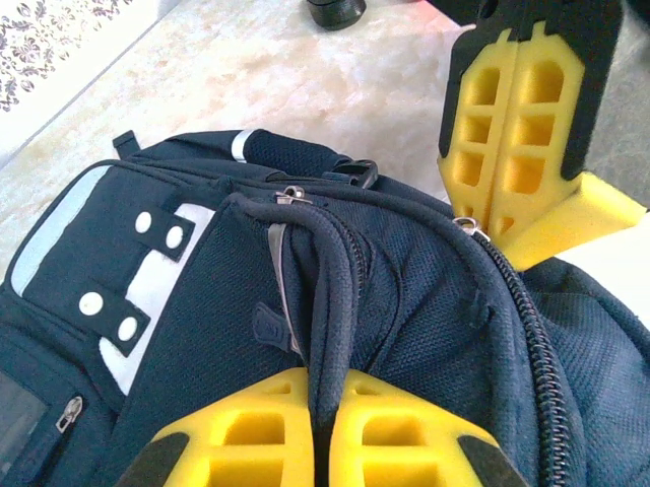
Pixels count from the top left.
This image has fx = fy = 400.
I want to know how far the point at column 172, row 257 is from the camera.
9.0 in
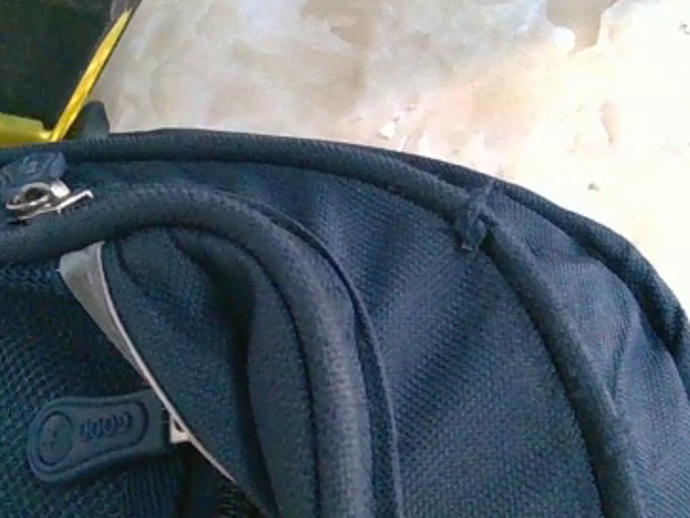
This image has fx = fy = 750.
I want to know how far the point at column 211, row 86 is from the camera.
13.3 in
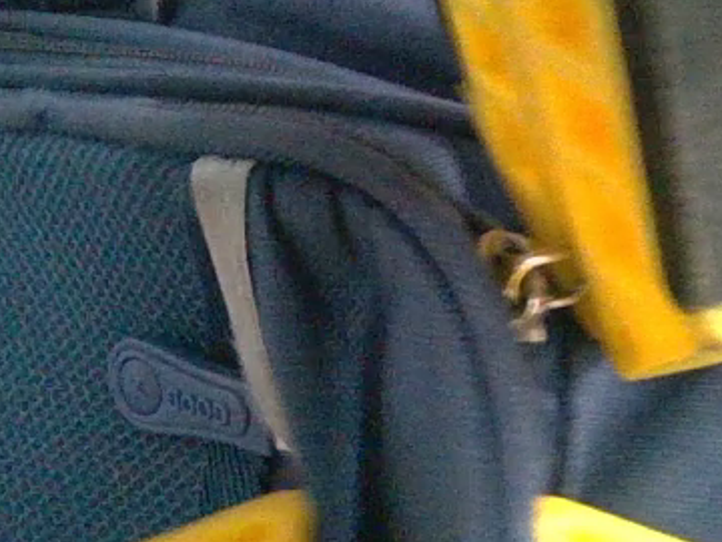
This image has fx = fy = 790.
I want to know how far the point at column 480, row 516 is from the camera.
3.2 in
